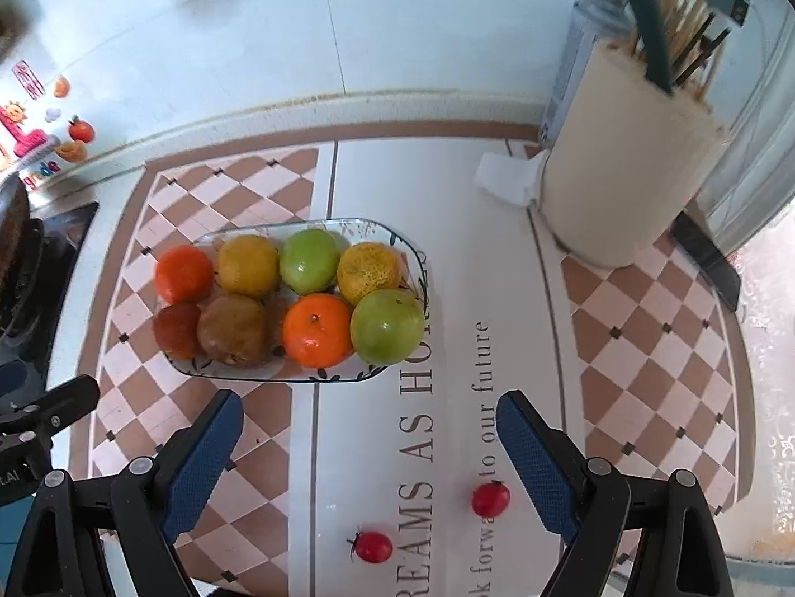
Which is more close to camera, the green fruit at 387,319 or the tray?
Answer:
The green fruit sits closer.
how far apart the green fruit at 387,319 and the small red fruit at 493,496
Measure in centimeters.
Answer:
About 16.4 centimetres.
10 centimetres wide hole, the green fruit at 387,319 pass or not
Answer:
Yes
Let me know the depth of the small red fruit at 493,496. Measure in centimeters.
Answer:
Maybe 22.6 centimetres.
